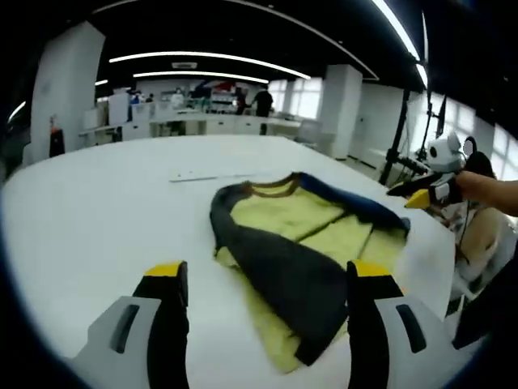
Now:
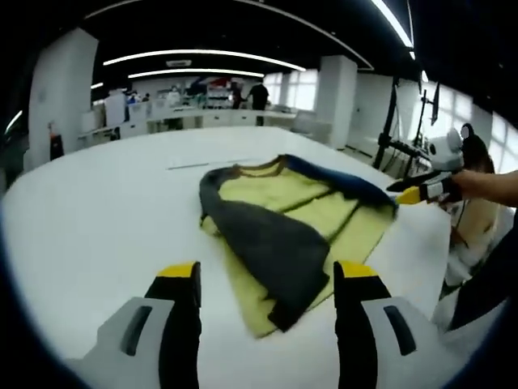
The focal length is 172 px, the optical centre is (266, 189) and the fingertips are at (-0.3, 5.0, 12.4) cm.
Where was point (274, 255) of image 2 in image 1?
[296, 289]
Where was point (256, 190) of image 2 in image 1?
[269, 212]
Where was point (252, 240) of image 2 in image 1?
[272, 273]
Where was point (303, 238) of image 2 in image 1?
[323, 271]
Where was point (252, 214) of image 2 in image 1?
[268, 243]
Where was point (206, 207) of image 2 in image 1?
[219, 232]
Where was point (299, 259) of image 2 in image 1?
[320, 294]
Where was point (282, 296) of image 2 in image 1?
[306, 334]
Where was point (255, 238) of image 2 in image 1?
[275, 271]
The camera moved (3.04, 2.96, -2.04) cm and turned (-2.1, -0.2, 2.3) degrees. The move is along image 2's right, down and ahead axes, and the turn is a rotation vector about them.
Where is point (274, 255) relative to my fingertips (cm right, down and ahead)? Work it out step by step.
In image 1: (296, 289)
Lens distortion: too large to triangulate
Estimated depth ≈ 17.7 cm
Right of the camera ≈ 0.9 cm
Down from the camera ≈ 7.1 cm
Offset = (right, down, depth) - fingertips = (0.9, 7.1, 17.7) - (-0.3, 5.0, 12.4) = (1.2, 2.1, 5.3) cm
Between the fingers? no
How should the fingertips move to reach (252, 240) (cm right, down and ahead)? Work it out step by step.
In image 1: (272, 273)
Lens distortion: too large to triangulate
Estimated depth ≈ 19.0 cm
Right of the camera = (x - centre x) · depth / focal length = (252 - 266) · 19.0 / 172 = -1.5 cm
Down from the camera = (y - centre y) · depth / focal length = (240 - 189) · 19.0 / 172 = 5.6 cm
Offset = (right, down, depth) - fingertips = (-1.5, 5.6, 19.0) - (-0.3, 5.0, 12.4) = (-1.2, 0.6, 6.6) cm
Between the fingers? no
